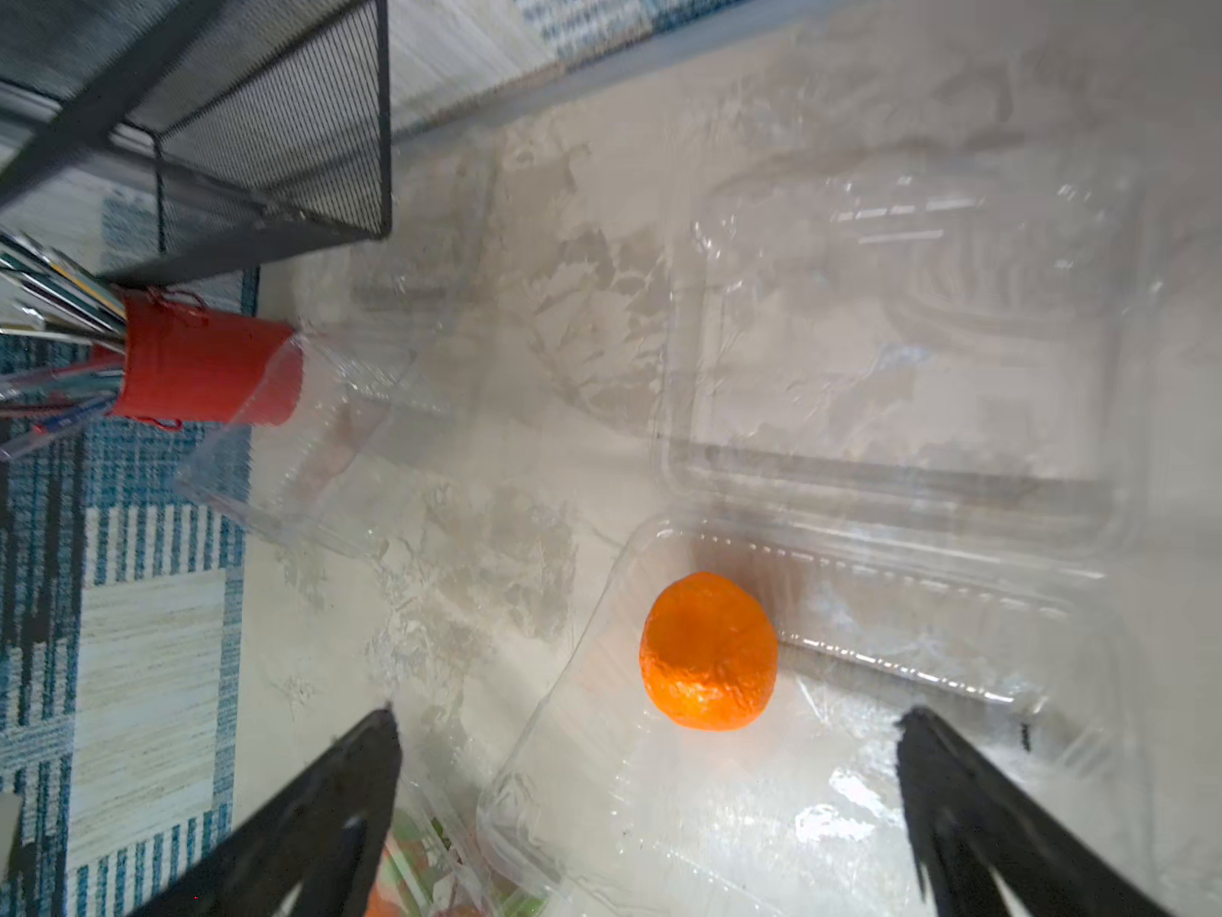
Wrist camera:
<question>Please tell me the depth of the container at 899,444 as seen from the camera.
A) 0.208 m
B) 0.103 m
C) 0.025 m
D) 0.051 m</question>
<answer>A</answer>
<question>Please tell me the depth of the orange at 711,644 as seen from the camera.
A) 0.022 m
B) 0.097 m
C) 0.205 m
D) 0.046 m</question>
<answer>C</answer>
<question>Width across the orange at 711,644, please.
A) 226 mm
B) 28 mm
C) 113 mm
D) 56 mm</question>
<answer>D</answer>
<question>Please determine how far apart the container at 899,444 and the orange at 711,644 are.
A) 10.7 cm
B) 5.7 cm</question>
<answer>A</answer>
